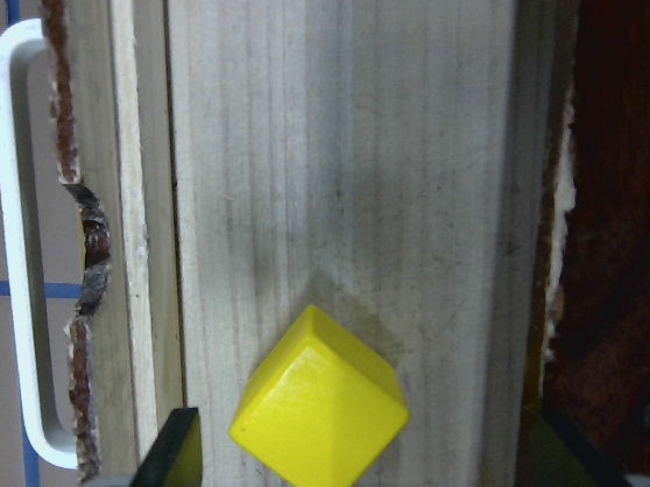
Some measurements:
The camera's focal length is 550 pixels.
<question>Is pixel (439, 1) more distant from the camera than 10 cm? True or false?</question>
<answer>true</answer>
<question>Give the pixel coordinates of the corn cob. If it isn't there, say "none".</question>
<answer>none</answer>
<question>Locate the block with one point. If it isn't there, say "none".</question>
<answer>(319, 422)</answer>
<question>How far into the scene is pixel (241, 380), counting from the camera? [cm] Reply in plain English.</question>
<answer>It's 24.3 cm away.</answer>
